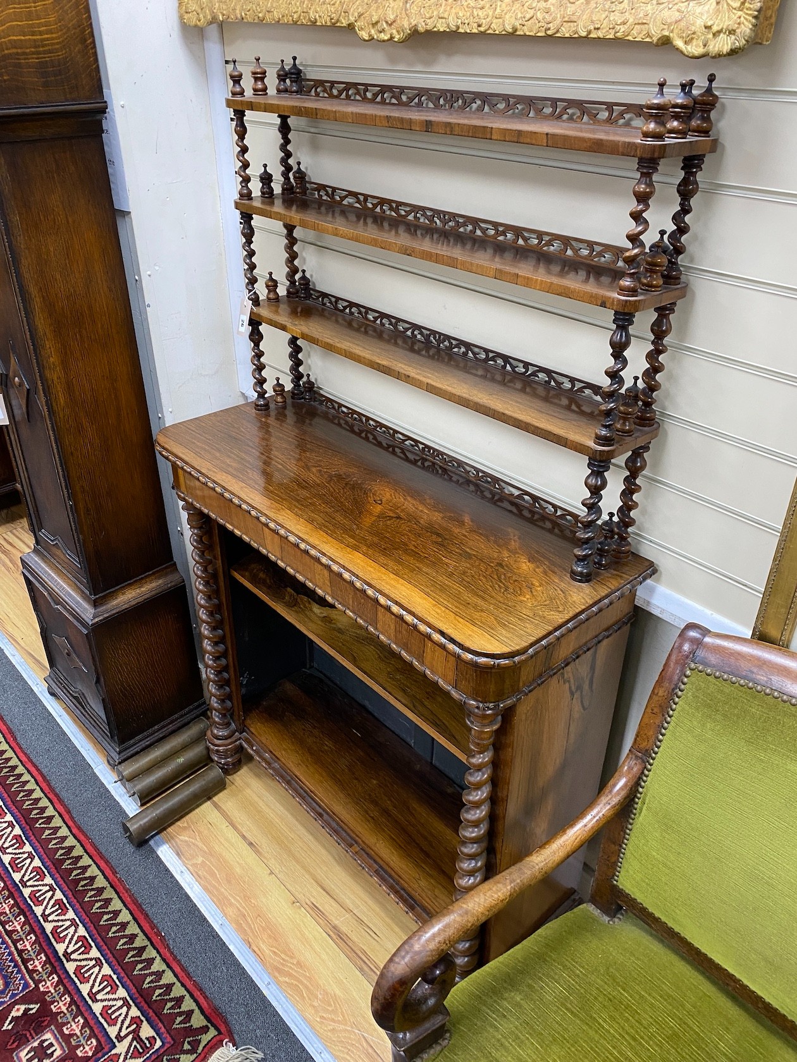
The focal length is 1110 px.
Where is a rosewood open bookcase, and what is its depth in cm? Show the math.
Position in the image: (425, 516)
Endpoints: (463, 975), (470, 96)
Size in the image = sqrt((470 - 463)^2 + (975 - 96)^2) = 879 px
Physical size ≈ 134.4 cm
Depth = focal length * physical size / size in the image = 1110 * 134.4 / 879 = 169.7 cm
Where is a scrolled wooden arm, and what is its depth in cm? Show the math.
Position in the image: (432, 940)
Endpoints: (377, 1023), (643, 757)
Size in the image = sqrt((643 - 377)^2 + (1023 - 757)^2) = 376 px
Physical size ≈ 45.4 cm
Depth = focal length * physical size / size in the image = 1110 * 45.4 / 376 = 134.0 cm
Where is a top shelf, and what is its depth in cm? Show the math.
Position in the image: (481, 118)
Endpoints: (231, 97), (715, 139)
Size in the image = sqrt((715 - 231)^2 + (139 - 97)^2) = 486 px
Physical size ≈ 64.5 cm
Depth = focal length * physical size / size in the image = 1110 * 64.5 / 486 = 147.3 cm
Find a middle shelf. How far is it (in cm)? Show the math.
Position in the image: (468, 245)
Endpoints: (235, 201), (684, 293)
Size in the image = sqrt((684 - 235)^2 + (293 - 201)^2) = 458 px
Physical size ≈ 65.5 cm
Depth = focal length * physical size / size in the image = 1110 * 65.5 / 458 = 158.7 cm
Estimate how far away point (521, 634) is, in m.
1.460
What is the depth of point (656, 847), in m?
1.449
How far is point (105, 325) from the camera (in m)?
1.961
